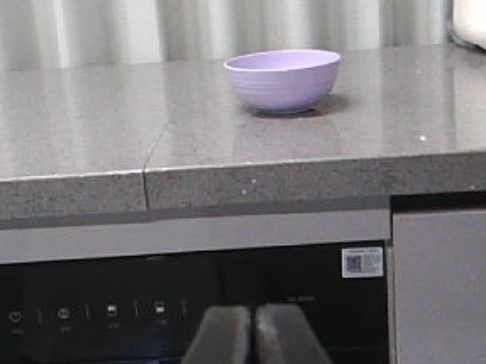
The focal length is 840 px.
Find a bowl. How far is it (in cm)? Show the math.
Pixel: (283, 82)
Edges: (231, 81), (334, 81)
Size in pixels = 334 - 231 = 103 px
Real size ~ 11.3 cm
Depth = focal length * real size / size in pixels = 840 * 11.3 / 103 = 92.2 cm
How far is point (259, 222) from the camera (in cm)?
78.3
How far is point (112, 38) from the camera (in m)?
1.405
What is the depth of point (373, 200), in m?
0.776
